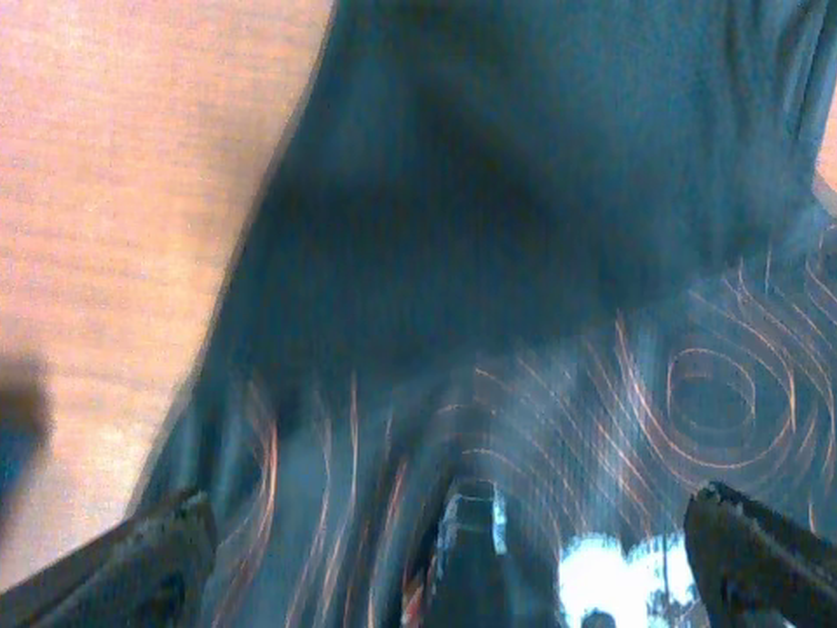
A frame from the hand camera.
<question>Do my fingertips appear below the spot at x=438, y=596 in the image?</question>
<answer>No.</answer>
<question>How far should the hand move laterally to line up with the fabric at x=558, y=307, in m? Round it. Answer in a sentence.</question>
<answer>The left-right offset of the fabric at x=558, y=307 with respect to the end effector is 0.04 metres to the right.</answer>
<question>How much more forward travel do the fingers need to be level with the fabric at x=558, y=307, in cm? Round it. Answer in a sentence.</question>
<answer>Along the tool axis, the fabric at x=558, y=307 sits beyond the tool tip by 11 centimetres.</answer>
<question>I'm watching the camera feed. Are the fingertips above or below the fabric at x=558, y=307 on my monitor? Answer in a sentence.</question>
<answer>In the photo, the fingertips are below the fabric at x=558, y=307.</answer>
